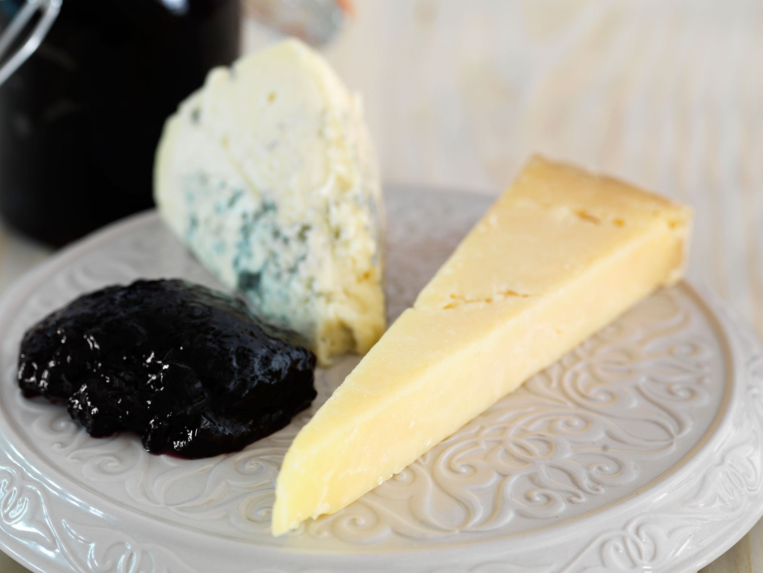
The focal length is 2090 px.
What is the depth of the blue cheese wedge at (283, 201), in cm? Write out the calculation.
Endpoints: (318, 53), (320, 362)
Actual size ≈ 8.7 cm
Size in pixels = √((320 - 318)² + (362 - 53)²) = 309 px
Depth = focal length · actual size / size in pixels = 2090 · 8.7 / 309 = 58.8 cm
